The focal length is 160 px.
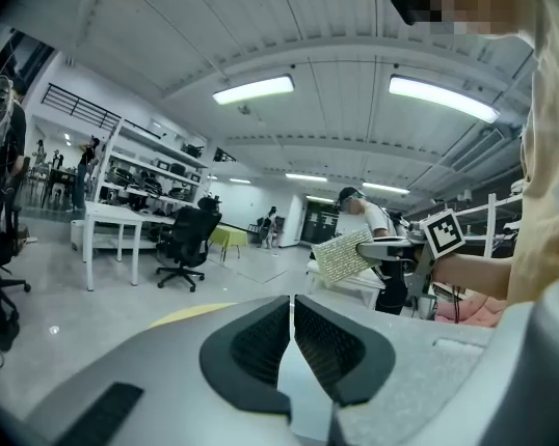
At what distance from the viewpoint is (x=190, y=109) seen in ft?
8.588

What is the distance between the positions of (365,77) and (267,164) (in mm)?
4014

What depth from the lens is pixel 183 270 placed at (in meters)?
1.869

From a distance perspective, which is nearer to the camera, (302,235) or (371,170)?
(371,170)

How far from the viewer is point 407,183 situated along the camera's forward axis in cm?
346.0

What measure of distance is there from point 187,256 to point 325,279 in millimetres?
1809

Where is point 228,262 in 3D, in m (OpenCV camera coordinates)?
(-1.087, 0.846, 3.222)

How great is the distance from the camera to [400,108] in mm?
1467

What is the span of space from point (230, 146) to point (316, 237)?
3834 millimetres

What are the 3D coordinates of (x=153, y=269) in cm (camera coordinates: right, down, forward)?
(-182.5, 67.7, 192.4)

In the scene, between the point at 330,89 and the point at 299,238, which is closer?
the point at 330,89

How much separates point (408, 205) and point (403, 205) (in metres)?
0.189

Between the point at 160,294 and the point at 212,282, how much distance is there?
788 mm

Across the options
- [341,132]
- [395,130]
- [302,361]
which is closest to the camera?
[302,361]

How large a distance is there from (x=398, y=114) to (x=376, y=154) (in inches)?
38.61

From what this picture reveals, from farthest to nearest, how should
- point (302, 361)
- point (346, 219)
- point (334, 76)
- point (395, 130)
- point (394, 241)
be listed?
point (346, 219) → point (395, 130) → point (334, 76) → point (302, 361) → point (394, 241)

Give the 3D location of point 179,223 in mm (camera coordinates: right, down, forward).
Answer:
(-1401, 17, 2021)

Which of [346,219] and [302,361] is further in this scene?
[346,219]

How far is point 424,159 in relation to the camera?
6.818 ft

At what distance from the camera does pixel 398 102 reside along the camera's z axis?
54.67 inches

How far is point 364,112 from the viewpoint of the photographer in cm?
182.7

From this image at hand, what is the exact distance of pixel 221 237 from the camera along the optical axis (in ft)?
10.510

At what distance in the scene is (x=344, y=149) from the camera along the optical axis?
2.709 m
